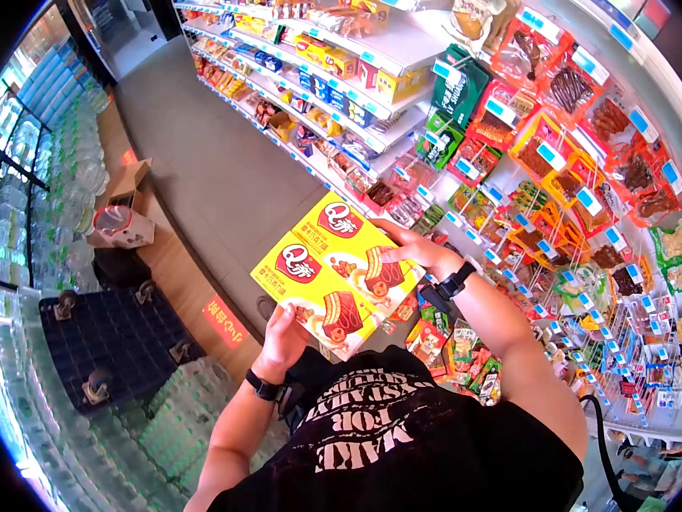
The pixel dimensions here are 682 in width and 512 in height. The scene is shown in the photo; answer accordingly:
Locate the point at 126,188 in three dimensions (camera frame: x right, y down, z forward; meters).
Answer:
(-1.760, -0.529, 1.534)

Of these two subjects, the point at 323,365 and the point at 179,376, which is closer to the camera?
the point at 323,365

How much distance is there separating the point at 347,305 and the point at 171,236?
1645mm

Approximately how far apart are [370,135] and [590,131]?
852 mm

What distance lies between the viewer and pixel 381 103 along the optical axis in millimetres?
798

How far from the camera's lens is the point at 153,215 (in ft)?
5.07

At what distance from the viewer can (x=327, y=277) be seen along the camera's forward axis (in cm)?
44.3

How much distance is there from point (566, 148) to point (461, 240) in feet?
2.86

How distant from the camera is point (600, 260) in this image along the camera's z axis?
0.59 meters

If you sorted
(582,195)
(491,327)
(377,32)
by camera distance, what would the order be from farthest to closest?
(377,32), (582,195), (491,327)

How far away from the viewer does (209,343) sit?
1324 millimetres

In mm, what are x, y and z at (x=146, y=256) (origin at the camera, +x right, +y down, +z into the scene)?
(-1378, 11, 1475)

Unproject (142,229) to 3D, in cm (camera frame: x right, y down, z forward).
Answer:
(-135.3, -16.9, 138.6)

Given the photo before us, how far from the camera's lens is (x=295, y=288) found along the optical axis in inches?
17.27

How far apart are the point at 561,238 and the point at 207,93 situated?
3.67 m

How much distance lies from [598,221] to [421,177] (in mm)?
859

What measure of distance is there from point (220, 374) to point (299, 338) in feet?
3.38

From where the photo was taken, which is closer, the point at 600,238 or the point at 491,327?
the point at 491,327

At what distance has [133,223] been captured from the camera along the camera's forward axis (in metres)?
1.29

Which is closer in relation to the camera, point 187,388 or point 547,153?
point 547,153

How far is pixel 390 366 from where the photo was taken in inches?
29.49

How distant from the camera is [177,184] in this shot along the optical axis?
1.88 metres

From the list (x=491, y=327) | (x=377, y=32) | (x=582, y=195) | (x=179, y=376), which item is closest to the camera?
(x=491, y=327)
